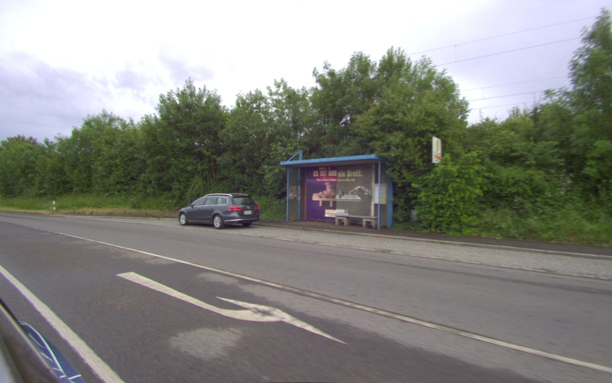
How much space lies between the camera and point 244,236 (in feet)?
37.8

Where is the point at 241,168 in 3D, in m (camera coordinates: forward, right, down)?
(22.14, -4.16, -1.46)

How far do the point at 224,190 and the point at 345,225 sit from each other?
11.0 m

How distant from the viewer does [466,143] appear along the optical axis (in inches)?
530

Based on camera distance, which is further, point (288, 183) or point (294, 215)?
point (288, 183)

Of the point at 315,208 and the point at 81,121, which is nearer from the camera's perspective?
the point at 315,208

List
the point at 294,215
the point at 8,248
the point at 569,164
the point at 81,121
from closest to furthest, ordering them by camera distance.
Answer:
the point at 8,248, the point at 569,164, the point at 294,215, the point at 81,121

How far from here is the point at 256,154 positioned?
19.9 m

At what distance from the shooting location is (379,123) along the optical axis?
40.7ft

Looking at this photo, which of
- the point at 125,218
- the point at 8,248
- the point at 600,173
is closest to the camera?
the point at 8,248

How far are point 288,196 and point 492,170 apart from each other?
9.57m

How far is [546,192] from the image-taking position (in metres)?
10.5

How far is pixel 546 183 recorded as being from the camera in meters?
10.4

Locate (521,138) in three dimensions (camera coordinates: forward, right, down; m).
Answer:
(12.00, 8.30, -1.91)

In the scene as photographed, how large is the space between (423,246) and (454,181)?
3620 millimetres

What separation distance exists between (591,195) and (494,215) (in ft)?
11.3

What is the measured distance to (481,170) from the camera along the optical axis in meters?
11.9

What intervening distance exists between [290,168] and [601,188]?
1233cm

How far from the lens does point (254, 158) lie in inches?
791

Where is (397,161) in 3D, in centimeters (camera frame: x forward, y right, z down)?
(1235, 372, -108)

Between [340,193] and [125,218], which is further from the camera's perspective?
[125,218]

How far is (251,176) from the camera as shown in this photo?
21.1 m

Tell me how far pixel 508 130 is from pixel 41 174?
4100 centimetres
